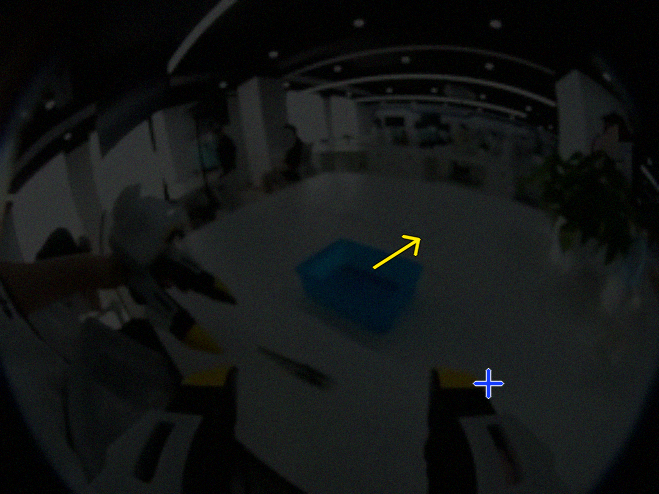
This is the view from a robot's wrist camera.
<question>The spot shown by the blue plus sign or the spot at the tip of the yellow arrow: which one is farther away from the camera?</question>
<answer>the spot at the tip of the yellow arrow</answer>
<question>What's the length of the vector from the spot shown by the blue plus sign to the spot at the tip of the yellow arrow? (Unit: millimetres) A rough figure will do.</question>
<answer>around 381 mm</answer>
